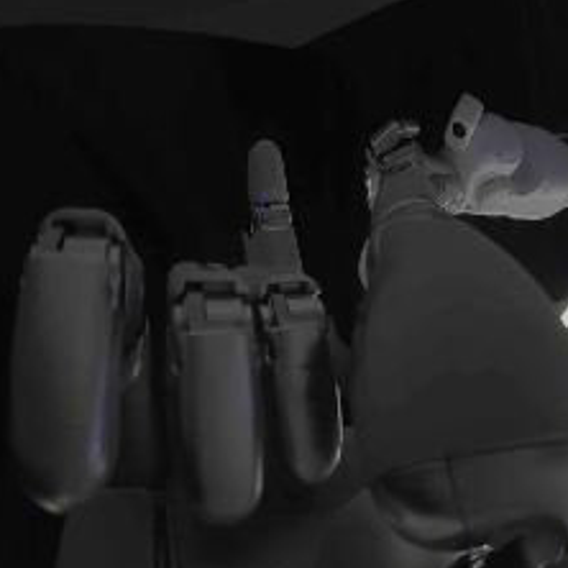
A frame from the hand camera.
The actual distance between the spot at [282, 16] and the spot at [564, 65] is close to 132.0cm.
Seen from the camera, the spot at [272, 24] lies at a depth of 56.7cm.
The distance between the lens and the spot at [564, 65] is 100.3cm.
Of the spot at [282, 16] and the spot at [564, 52], the camera is farther from the spot at [564, 52].
